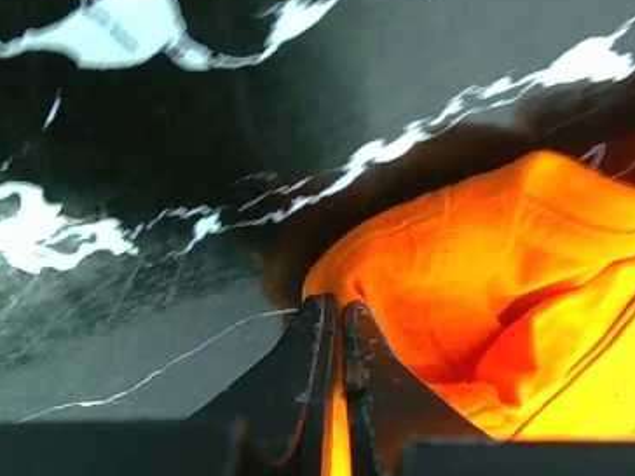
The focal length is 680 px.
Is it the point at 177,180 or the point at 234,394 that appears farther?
the point at 177,180

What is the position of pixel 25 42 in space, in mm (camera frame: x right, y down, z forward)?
(-43, -29, 102)

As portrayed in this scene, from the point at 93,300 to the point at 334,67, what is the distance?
0.066 meters

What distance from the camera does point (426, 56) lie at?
13.7 cm

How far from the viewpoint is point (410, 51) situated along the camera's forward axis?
0.441 ft

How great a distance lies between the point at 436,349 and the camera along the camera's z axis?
0.195 metres

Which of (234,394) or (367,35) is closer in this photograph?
(234,394)

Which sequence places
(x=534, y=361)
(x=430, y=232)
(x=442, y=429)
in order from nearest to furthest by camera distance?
1. (x=442, y=429)
2. (x=430, y=232)
3. (x=534, y=361)

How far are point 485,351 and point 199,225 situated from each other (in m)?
0.109

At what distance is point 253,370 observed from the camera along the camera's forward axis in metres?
0.104

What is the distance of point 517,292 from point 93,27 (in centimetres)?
14.0

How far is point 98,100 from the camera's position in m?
0.112

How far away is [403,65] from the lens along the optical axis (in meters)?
0.135

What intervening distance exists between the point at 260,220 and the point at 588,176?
0.088m

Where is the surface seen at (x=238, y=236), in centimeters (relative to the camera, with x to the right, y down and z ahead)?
(-1.7, 0.0, 14.5)

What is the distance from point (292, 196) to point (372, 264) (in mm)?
29

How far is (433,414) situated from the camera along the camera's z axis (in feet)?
0.291

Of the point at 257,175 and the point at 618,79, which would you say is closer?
the point at 257,175

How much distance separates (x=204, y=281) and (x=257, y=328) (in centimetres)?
2.4

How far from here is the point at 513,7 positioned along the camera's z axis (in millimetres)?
139

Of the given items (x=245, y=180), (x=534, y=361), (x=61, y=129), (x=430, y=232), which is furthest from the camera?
(x=534, y=361)

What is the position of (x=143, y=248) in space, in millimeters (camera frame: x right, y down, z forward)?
(-34, 2, 136)

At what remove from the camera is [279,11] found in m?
0.117
